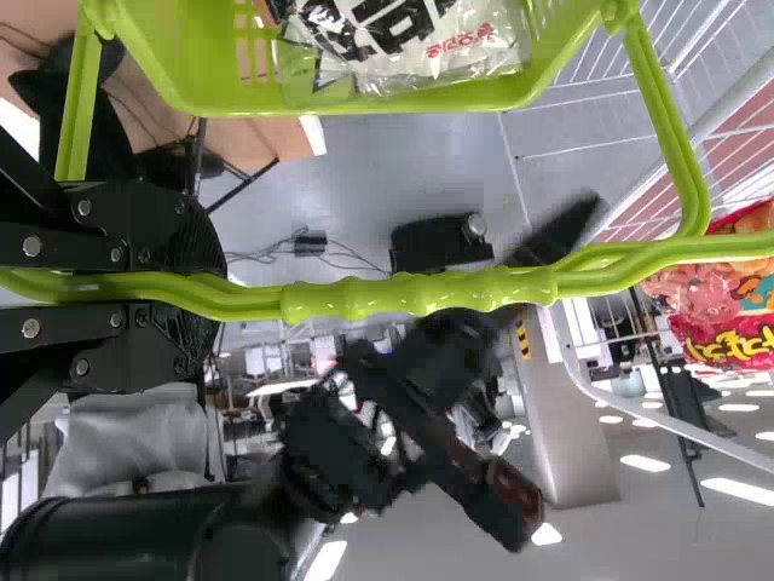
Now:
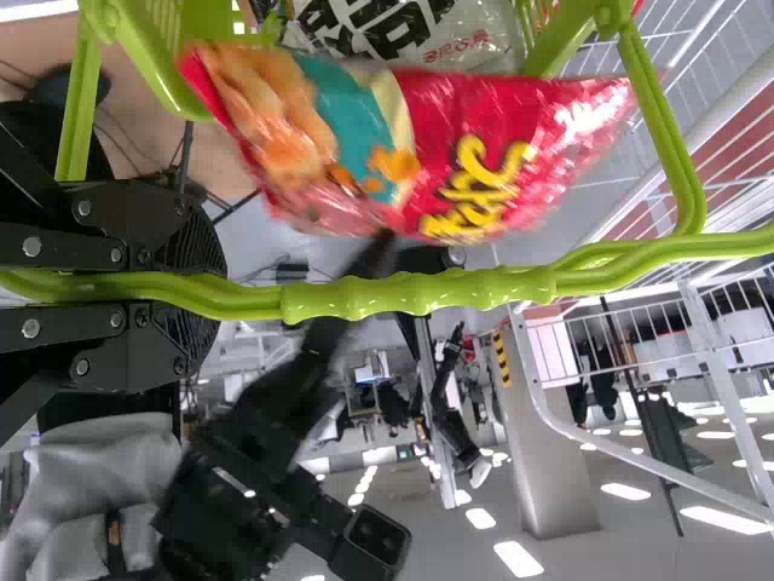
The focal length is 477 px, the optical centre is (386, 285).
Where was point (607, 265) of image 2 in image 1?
moved
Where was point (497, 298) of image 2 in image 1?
moved
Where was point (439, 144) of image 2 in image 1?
moved
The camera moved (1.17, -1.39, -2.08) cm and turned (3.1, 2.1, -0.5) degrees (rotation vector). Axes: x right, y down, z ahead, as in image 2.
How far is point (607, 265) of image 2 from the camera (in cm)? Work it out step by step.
Match in image 1: it moved, so can't triangulate
Depth by eye ≈ 16.7 cm
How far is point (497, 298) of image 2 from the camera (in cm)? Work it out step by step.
Match in image 1: it moved, so can't triangulate
Depth by eye ≈ 16.5 cm
